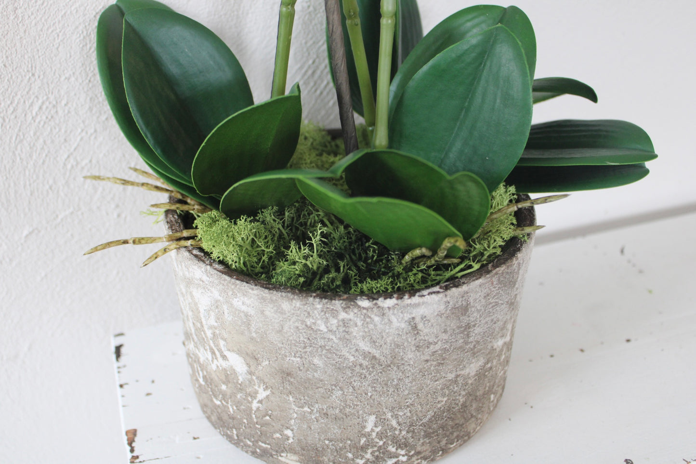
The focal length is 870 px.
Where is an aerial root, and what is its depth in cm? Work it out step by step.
Pixel: (147, 186)
Opposite edges: (84, 176), (208, 209)
Apparent span = √((208 - 84)² + (209 - 176)²) = 128 px
Real span ≈ 7.5 cm
Distance = focal length × real span / apparent span = 870 × 7.5 / 128 = 51.0 cm
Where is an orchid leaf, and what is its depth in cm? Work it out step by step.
Pixel: (178, 82)
Opposite edges: (156, 8), (189, 176)
Apparent span = √((189 - 156)² + (176 - 8)²) = 171 px
Real span ≈ 9.5 cm
Distance = focal length × real span / apparent span = 870 × 9.5 / 171 = 48.3 cm
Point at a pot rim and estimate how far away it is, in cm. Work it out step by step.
Pixel: (476, 275)
Opposite edges: (178, 250), (526, 245)
Apparent span = √((526 - 178)² + (250 - 245)²) = 348 px
Real span ≈ 18.3 cm
Distance = focal length × real span / apparent span = 870 × 18.3 / 348 = 45.8 cm
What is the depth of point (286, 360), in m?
0.455
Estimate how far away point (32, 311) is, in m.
0.633
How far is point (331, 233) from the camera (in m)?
0.488
